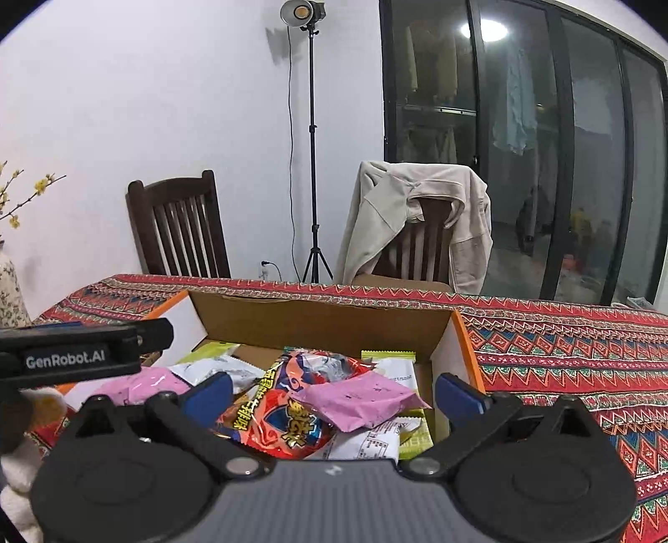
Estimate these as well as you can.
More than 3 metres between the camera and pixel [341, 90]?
No.
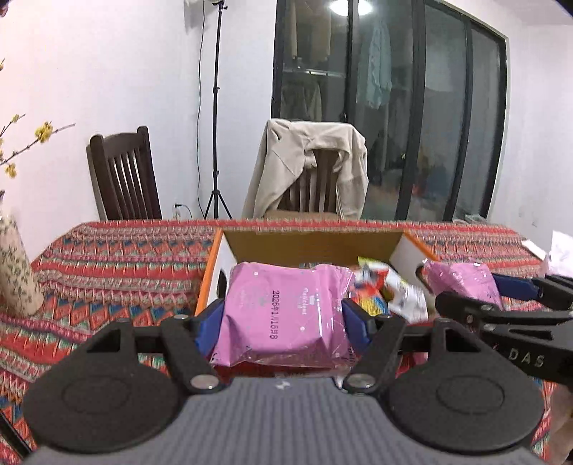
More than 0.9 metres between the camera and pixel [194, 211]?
Yes.
